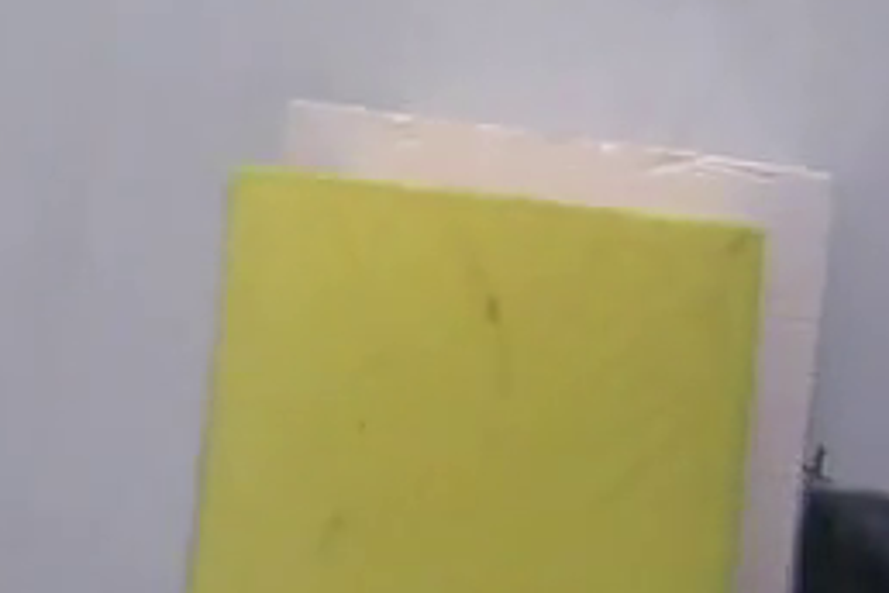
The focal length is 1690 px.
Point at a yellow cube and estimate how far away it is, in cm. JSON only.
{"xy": [477, 432], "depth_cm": 18.7}
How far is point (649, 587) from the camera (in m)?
0.18
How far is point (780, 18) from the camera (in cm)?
31.6
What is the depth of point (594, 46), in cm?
32.3
